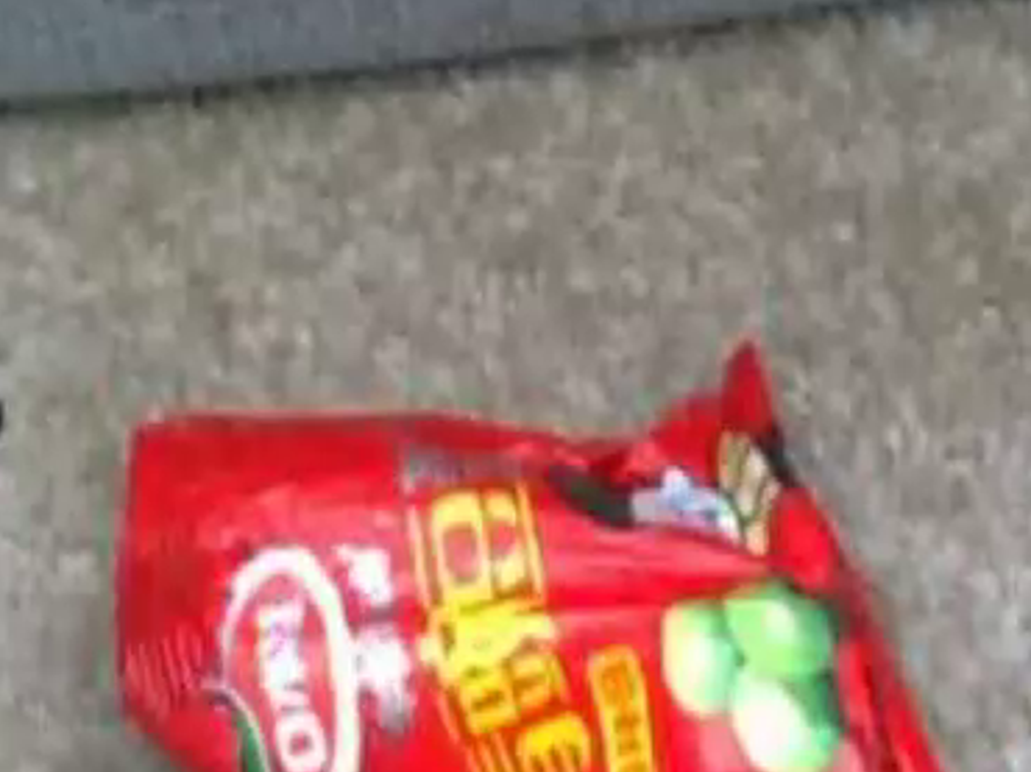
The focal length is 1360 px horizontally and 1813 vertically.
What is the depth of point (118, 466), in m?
0.160
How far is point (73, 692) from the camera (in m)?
0.148
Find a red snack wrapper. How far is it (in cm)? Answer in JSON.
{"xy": [533, 664], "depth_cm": 12.6}
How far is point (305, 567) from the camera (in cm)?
13.4
